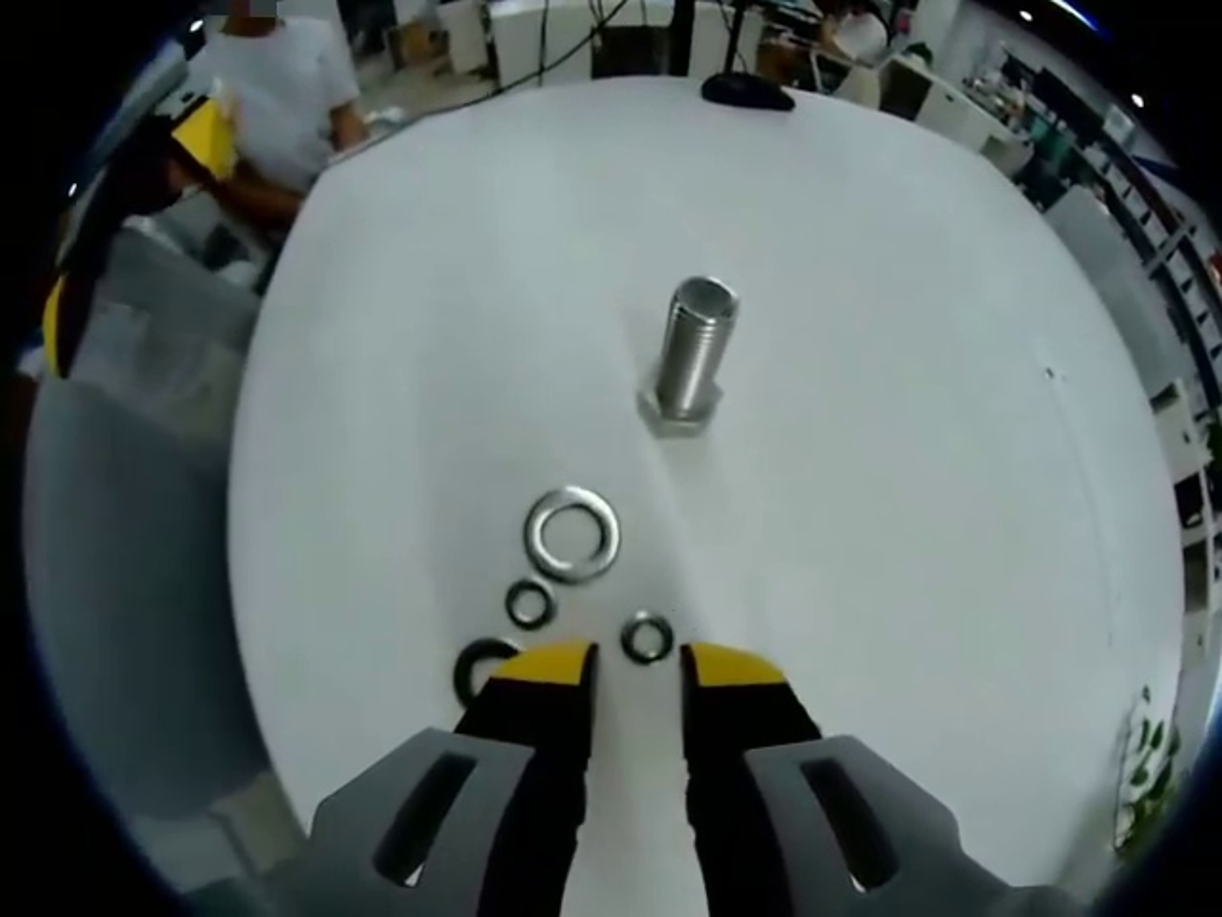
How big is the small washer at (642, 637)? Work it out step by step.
Real size ≈ 1.8 cm
Endpoints: (621, 637), (673, 637)
Apparent size = 673 - 621 = 52 px
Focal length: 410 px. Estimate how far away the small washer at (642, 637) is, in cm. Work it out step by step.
Depth = focal length × real size / apparent size = 410 × 1.8 / 52 = 14.2 cm
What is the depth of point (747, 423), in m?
0.160
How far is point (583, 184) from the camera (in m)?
0.213
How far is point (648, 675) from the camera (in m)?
0.130
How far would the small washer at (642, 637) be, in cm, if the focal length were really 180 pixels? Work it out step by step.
Depth = focal length × real size / apparent size = 180 × 1.8 / 52 = 6.2 cm
